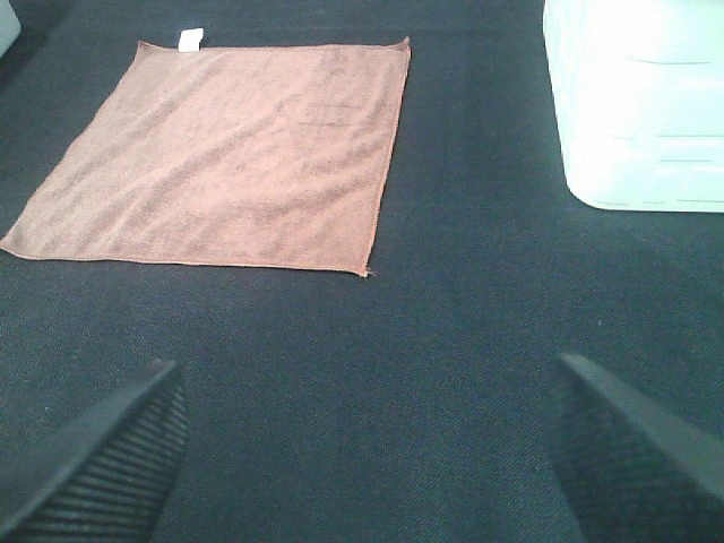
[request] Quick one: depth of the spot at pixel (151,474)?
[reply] 10.2 centimeters.
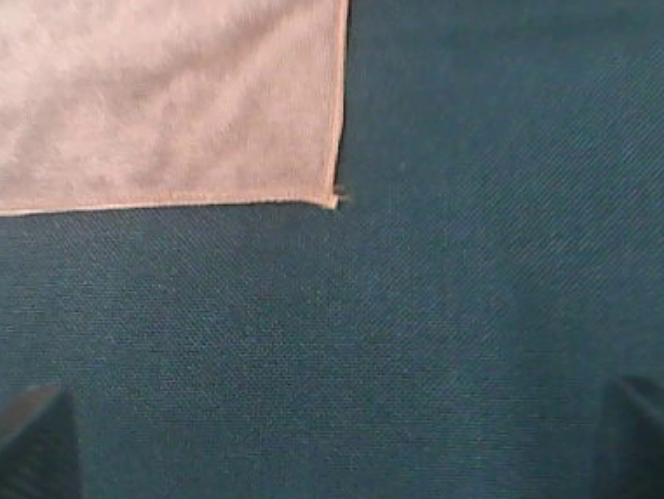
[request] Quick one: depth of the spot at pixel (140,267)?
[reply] 36.2 centimeters.
